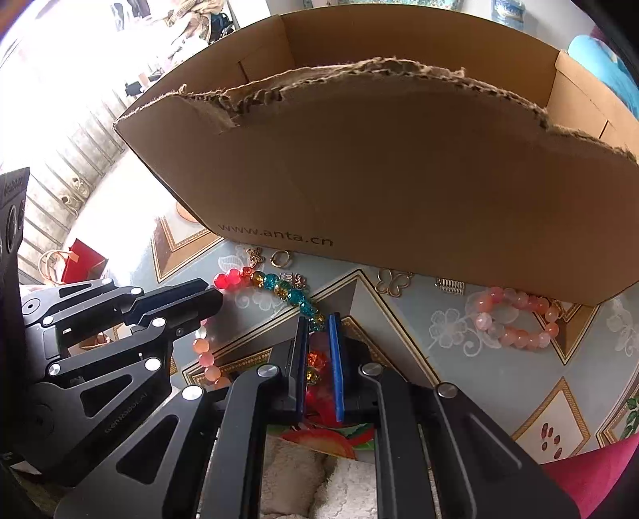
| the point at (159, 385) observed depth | 7.7 cm |
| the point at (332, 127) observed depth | 6.6 cm |
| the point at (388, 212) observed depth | 9.9 cm |
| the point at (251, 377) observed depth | 7.6 cm |
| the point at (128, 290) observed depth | 12.7 cm |
